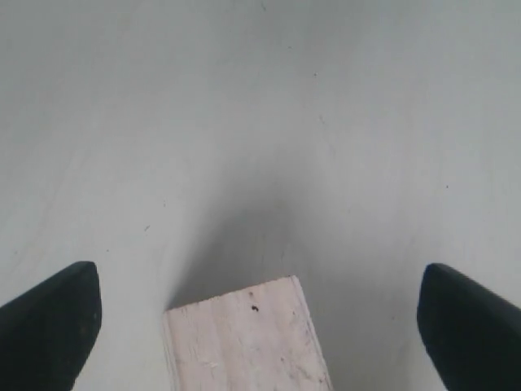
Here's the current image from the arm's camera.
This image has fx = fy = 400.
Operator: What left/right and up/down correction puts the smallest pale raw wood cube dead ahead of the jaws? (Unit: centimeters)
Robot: Left by 0.4 cm, down by 5.0 cm.
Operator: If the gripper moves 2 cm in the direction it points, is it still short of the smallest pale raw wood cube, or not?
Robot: Yes.
